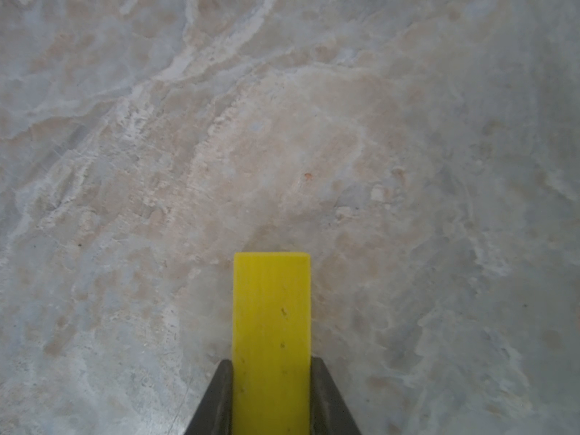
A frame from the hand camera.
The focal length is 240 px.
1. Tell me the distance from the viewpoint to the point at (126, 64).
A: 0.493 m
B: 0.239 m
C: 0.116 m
C
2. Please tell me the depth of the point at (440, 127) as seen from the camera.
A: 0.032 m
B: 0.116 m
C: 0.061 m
B
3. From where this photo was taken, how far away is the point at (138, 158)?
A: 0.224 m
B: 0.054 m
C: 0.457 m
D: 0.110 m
D
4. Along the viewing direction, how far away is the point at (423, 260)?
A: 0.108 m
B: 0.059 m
A
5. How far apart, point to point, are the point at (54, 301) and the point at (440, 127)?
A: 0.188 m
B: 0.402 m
A
